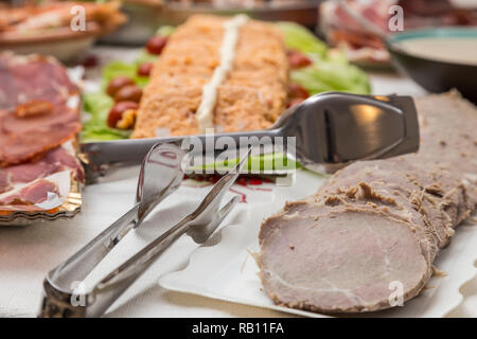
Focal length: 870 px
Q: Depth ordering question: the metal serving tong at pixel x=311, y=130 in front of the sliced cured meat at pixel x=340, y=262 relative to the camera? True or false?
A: false
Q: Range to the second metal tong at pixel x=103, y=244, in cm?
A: 47.1 centimeters
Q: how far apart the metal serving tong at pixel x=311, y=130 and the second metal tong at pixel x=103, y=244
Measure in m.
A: 0.171 meters
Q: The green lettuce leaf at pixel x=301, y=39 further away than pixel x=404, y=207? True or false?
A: true
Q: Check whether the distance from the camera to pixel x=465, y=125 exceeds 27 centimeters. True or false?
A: true
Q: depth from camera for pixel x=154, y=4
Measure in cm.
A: 99.2 centimeters
